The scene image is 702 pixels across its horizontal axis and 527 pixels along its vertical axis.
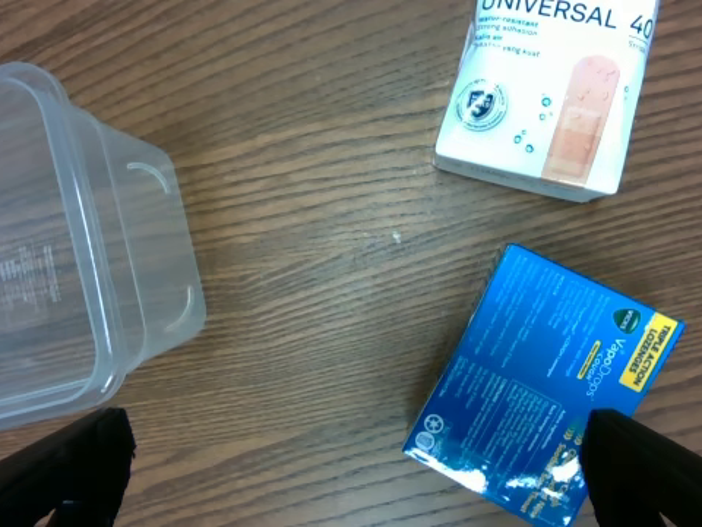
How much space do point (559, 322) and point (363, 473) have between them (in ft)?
0.430

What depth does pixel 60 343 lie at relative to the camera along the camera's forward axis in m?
0.286

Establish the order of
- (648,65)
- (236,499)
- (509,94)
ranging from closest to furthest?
(509,94)
(648,65)
(236,499)

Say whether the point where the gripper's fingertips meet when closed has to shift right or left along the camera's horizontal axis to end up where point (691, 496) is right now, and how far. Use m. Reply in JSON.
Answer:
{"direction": "right", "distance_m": 0.047}

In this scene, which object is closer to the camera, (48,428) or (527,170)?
(527,170)

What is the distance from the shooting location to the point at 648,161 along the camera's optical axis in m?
0.229

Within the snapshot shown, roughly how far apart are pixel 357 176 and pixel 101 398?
0.157 m

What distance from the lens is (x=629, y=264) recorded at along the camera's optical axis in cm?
23.1

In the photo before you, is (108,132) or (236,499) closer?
(108,132)

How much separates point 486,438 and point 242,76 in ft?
0.741

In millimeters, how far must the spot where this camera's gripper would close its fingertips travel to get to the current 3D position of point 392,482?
181

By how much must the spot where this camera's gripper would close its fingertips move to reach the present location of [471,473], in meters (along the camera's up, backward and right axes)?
(-0.063, -0.124, 0.056)

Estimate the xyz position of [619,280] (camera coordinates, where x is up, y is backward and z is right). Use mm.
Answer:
(-8, -232, 132)

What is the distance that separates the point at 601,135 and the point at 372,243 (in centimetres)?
11.7

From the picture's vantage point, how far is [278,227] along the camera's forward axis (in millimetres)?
261

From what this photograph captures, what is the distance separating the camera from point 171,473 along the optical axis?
27.7 centimetres

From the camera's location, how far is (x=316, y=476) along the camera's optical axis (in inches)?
10.29

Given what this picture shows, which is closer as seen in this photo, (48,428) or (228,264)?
(228,264)

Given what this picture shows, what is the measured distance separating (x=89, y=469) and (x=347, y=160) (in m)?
0.200

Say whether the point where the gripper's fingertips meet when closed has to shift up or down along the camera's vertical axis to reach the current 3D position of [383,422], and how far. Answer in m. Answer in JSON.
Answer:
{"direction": "down", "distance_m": 0.050}

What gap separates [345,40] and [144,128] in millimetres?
126

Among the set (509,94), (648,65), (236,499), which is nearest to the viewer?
(509,94)

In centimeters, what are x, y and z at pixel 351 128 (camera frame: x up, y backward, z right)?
(7.2, -25.3, 0.0)

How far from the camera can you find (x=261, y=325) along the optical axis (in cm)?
26.5

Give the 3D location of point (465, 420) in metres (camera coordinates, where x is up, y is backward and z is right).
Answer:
(-0.072, -0.218, 0.053)

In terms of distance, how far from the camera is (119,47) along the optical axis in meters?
0.275

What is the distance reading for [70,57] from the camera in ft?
0.922
